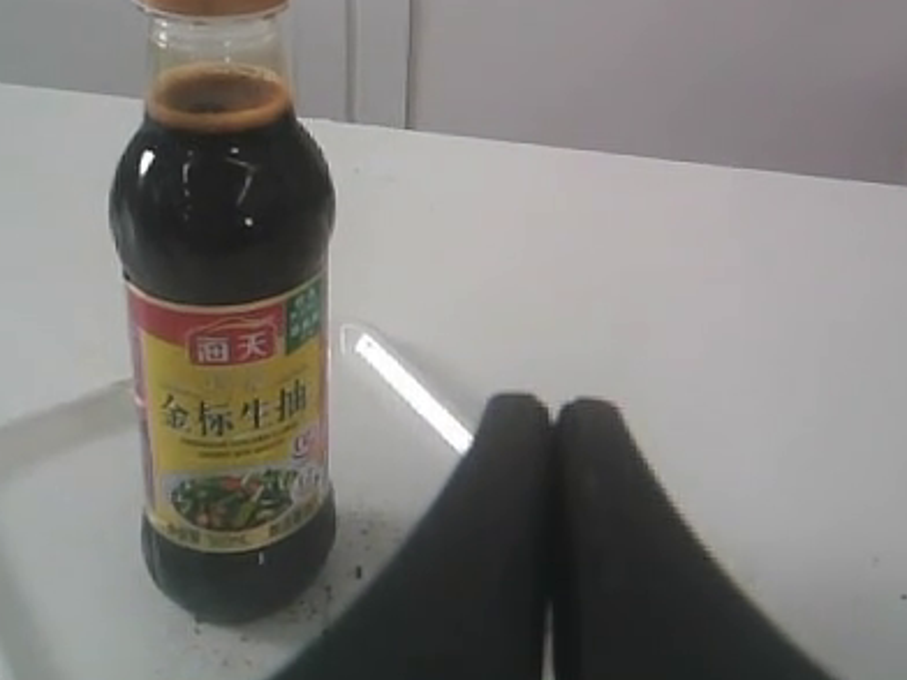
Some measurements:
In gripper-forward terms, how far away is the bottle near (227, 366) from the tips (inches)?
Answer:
approx. 8.1 inches
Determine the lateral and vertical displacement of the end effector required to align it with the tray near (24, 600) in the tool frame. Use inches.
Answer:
left 7.2 inches and down 8.2 inches
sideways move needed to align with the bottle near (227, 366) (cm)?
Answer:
left 9.6 centimeters
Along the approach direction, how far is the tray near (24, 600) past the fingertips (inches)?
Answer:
approx. 8.9 inches
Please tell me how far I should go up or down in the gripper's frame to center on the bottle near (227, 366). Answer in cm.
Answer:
down 10.3 centimeters
